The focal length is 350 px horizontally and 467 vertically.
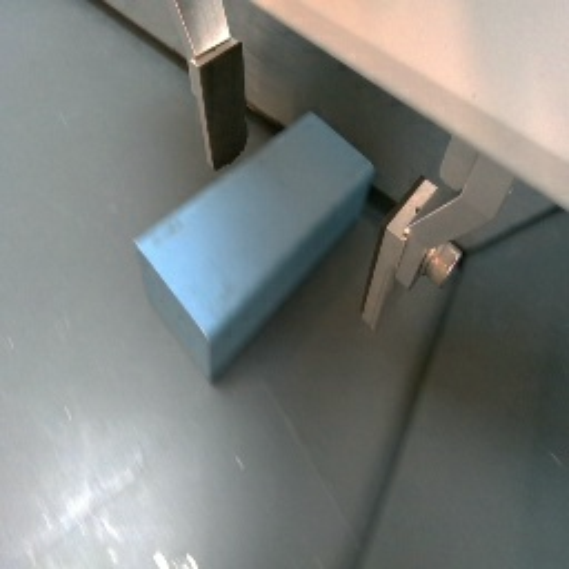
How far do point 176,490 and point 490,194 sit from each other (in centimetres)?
11.2

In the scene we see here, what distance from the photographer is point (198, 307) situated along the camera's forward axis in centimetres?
11.4

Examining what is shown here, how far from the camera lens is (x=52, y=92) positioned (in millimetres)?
192

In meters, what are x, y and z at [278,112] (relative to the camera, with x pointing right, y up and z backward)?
(0.001, 0.072, -0.194)

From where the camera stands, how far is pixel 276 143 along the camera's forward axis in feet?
0.519

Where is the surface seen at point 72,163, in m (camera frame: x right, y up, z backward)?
(-0.102, 0.045, -0.170)

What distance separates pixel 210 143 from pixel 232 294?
67mm

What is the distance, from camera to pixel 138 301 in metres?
0.142

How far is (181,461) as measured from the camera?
0.384 feet

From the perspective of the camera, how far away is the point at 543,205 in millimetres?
154

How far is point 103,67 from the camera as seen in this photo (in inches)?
8.23

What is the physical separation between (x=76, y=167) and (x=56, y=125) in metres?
0.029

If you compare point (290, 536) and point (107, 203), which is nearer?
point (290, 536)

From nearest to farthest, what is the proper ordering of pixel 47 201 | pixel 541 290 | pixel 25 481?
pixel 25 481, pixel 541 290, pixel 47 201

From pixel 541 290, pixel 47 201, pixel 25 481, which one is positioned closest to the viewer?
pixel 25 481

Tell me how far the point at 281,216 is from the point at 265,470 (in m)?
0.071

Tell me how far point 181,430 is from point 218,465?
0.016m

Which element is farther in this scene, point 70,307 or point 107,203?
point 107,203

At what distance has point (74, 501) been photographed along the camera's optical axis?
107 mm

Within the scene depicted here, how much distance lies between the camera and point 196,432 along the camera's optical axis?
0.400ft

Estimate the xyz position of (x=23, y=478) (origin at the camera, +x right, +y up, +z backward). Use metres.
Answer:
(-0.080, -0.046, -0.108)

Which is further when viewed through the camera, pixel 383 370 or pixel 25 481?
pixel 383 370

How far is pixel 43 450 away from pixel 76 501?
0.71 inches
